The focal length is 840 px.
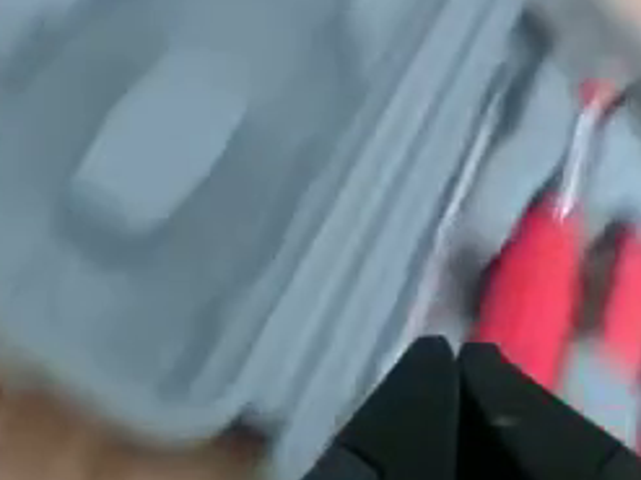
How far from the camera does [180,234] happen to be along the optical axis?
0.522ft

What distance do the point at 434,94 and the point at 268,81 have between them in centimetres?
4.2

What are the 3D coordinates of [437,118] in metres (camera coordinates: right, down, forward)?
(0.028, -0.029, 0.199)

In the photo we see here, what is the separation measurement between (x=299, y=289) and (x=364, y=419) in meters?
0.082

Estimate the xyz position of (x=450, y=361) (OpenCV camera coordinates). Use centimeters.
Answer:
(1.5, 1.4, 9.4)

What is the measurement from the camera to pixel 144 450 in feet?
0.498

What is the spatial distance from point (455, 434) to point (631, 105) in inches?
8.54

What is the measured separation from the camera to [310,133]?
18.6 cm

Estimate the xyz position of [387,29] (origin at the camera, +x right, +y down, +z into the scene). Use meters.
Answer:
(0.017, -0.053, 0.210)

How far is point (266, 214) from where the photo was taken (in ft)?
0.563

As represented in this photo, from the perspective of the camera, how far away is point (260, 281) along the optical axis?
6.43 inches

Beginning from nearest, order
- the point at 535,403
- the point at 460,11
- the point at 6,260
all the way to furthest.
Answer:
the point at 535,403, the point at 6,260, the point at 460,11

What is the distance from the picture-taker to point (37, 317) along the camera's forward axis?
0.450ft

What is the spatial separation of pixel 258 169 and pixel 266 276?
2.4 cm

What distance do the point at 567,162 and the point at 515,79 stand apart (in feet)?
0.089

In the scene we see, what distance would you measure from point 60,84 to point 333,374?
0.073 metres

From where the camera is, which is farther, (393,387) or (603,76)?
(603,76)

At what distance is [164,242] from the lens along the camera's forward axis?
157 mm

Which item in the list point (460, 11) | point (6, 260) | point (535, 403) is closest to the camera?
point (535, 403)

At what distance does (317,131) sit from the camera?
187 millimetres

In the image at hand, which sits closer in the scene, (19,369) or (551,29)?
(19,369)

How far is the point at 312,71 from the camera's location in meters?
0.194

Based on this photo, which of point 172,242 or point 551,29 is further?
point 551,29
